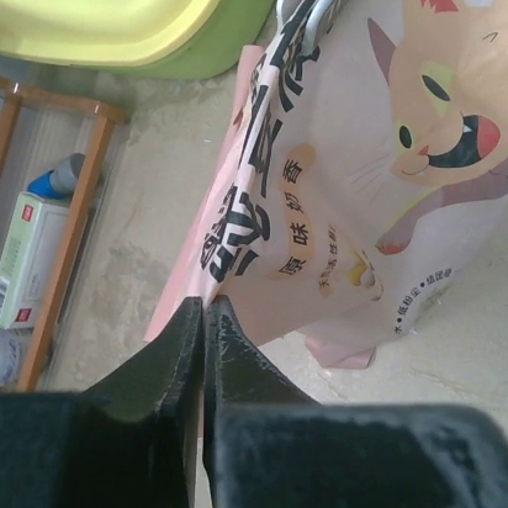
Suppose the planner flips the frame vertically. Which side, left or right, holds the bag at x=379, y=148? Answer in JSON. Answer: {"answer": "right"}
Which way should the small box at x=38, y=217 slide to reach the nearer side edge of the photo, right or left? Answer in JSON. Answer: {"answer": "left"}
